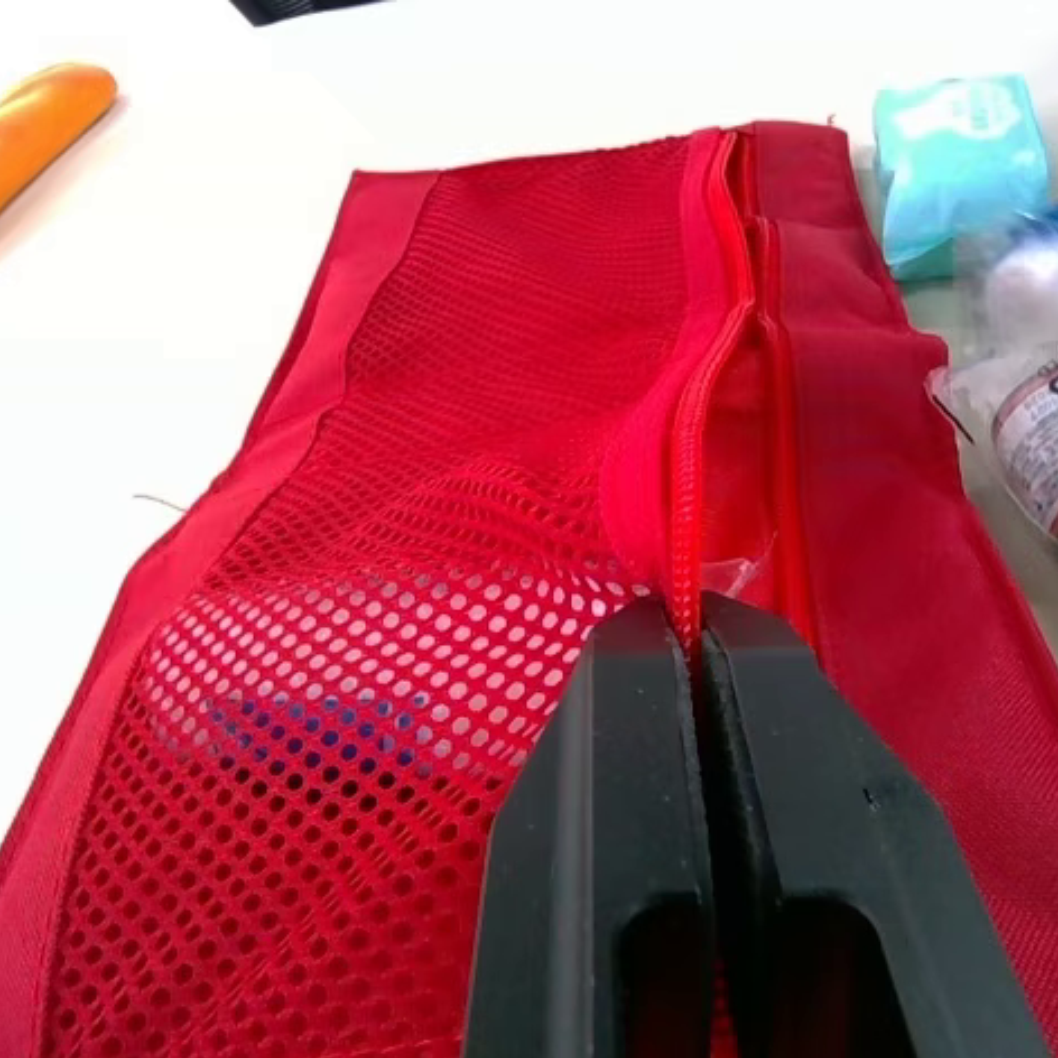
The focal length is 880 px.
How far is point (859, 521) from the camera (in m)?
0.16
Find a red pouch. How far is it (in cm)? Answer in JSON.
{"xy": [581, 382], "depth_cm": 19.4}
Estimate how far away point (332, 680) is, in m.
0.13
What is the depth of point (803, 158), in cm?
25.9
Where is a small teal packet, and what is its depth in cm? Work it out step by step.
Location: (960, 140)
Opposite edges: (880, 184), (1047, 169)
Apparent size = sqrt((1047 - 880)^2 + (184 - 169)^2) = 168 px
Physical size: about 4.2 cm
Distance from the camera = focal length * physical size / apparent size = 880 * 4.2 / 168 = 22.0 cm
